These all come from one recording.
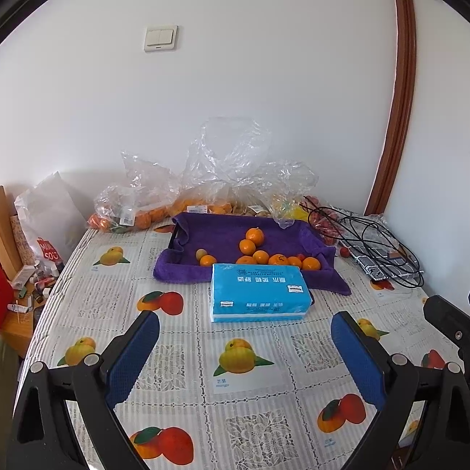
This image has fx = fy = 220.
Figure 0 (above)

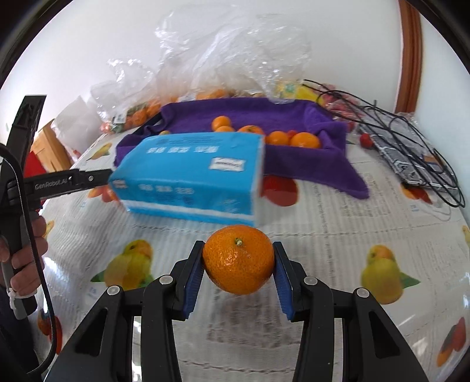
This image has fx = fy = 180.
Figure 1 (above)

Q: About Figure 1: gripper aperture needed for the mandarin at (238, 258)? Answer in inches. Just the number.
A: 1.6
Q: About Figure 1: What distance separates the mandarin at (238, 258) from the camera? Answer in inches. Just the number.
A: 3.5
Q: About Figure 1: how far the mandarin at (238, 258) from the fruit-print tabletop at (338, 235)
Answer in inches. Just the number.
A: 4.6
